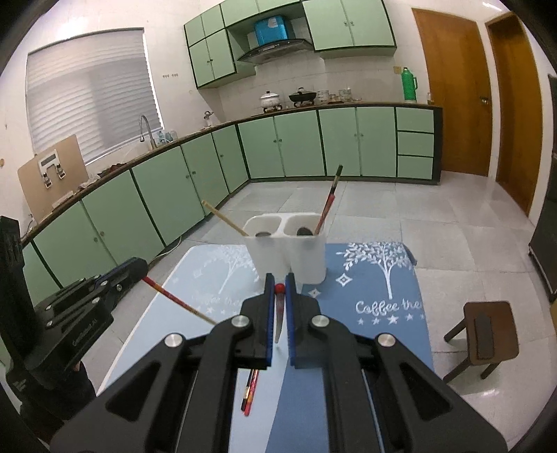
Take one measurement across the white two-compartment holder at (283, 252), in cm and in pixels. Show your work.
Real span ≈ 14.1 cm
Edges: (247, 249), (324, 248)
Span in the image = sqrt((324 - 247)^2 + (249 - 248)^2) = 77 px
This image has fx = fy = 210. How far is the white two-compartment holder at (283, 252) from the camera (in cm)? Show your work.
Depth = focal length * real span / span in the image = 210 * 14.1 / 77 = 38.5 cm
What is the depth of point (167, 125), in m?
1.93
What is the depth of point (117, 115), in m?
1.37
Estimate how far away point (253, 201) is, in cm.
207.5
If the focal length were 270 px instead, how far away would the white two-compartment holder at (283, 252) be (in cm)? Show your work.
Depth = focal length * real span / span in the image = 270 * 14.1 / 77 = 49.4 cm
